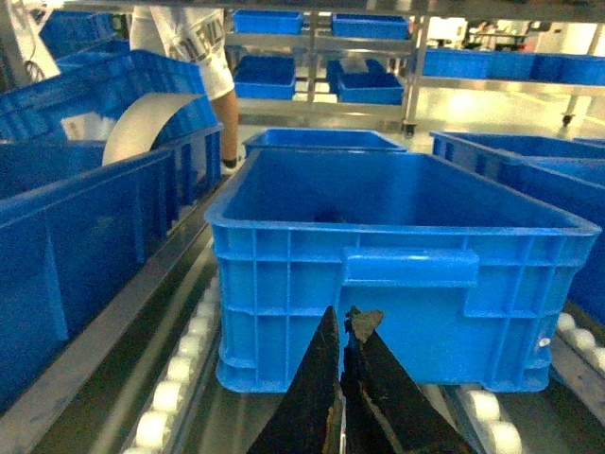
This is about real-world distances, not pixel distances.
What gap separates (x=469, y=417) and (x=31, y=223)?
415 millimetres

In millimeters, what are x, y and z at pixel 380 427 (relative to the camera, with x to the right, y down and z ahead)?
(12, 32, 64)

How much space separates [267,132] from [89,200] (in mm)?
709

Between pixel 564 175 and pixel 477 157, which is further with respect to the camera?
pixel 477 157

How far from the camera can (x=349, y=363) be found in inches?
3.39

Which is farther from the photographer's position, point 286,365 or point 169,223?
point 169,223

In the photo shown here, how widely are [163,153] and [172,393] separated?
38.9 centimetres

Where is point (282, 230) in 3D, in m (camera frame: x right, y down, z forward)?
(-0.021, -0.004, 0.281)

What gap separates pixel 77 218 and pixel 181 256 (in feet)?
0.643

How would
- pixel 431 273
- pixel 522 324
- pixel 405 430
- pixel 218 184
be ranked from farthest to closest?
pixel 218 184, pixel 522 324, pixel 431 273, pixel 405 430

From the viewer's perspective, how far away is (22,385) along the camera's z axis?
0.335 metres

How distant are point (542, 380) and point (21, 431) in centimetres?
43.0

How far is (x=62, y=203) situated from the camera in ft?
1.177

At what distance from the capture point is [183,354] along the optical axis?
401mm

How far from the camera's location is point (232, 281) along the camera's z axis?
11.88 inches

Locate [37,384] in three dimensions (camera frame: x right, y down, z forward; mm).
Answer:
(-229, 124, 319)

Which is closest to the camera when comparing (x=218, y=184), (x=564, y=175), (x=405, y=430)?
(x=405, y=430)

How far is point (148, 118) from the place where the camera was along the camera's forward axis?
60.5 cm

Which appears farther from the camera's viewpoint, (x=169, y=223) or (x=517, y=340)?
(x=169, y=223)

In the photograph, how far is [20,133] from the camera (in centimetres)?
66.9

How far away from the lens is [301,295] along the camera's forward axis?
305 mm

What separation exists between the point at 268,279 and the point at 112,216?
28.1 centimetres

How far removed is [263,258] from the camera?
0.287 meters
